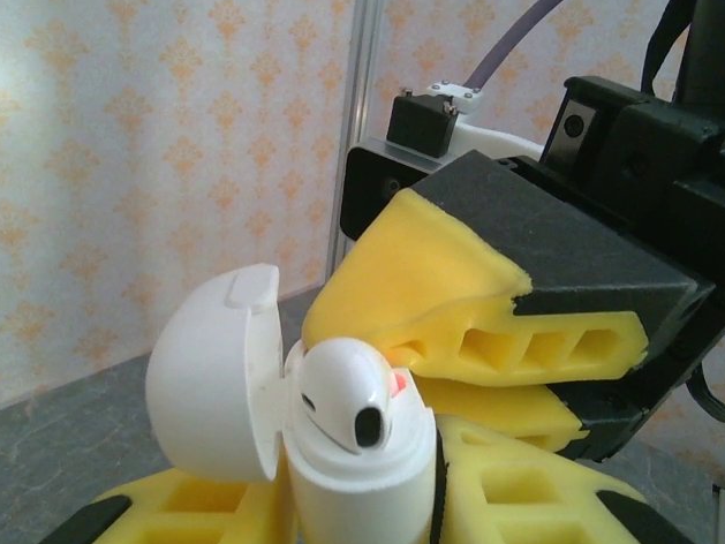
What's nearer the camera in this picture, pixel 554,405 or pixel 201,25? -> Pixel 554,405.
What distance is pixel 90,370 from the camera at (metres)? -> Approximately 0.621 m.
Find the distance between pixel 656,164 and the camera. I need it in metres. -> Approximately 0.102 m.
Along the viewing direction, how far away is pixel 247,204 (metres)? -> Approximately 0.749 m.
Tell me the distance from the camera to pixel 712,369. I need it in metres. -> Approximately 0.616 m.
depth of pixel 209,228
I need it in metres. -> Approximately 0.704 m.
